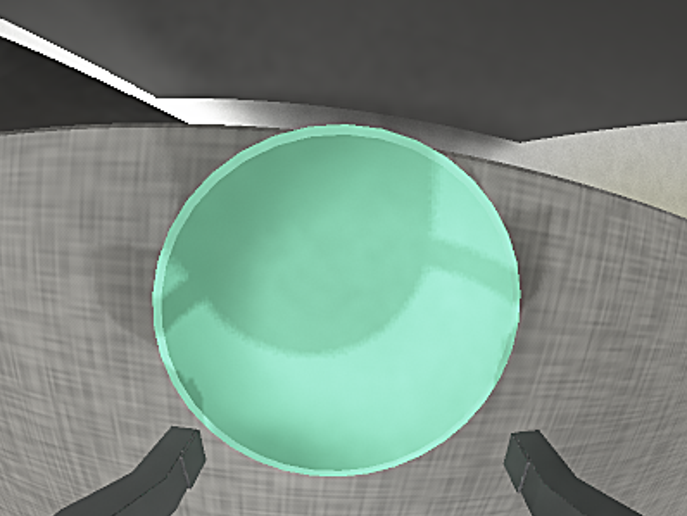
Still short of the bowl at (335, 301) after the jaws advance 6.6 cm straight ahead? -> nope
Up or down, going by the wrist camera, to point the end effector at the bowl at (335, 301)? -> Go up to aim at the bowl at (335, 301).
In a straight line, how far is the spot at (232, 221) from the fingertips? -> approx 8.5 cm
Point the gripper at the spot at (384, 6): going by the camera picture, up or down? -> Up, in the image.
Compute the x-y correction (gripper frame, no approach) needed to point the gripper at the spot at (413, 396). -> Move the gripper 2.2 cm to the right and 0.4 cm up.
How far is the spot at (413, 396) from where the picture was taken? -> The camera is 14.4 cm from the spot at (413, 396).
